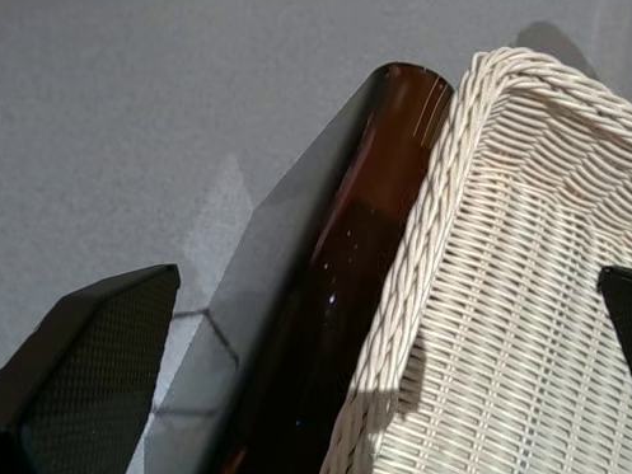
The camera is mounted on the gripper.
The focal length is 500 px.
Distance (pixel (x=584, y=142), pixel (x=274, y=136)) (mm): 438
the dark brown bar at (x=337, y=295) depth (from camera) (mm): 235
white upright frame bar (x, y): not in frame
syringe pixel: syringe not found
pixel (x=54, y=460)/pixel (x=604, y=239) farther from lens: pixel (x=604, y=239)
